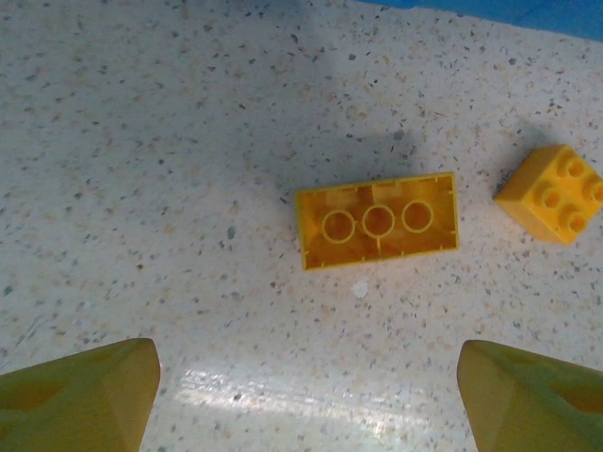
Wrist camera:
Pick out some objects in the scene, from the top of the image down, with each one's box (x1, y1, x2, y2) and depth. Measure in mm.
yellow toy brick: [495, 145, 603, 244]; 152 mm
yellow toy brick: [296, 173, 459, 269]; 146 mm

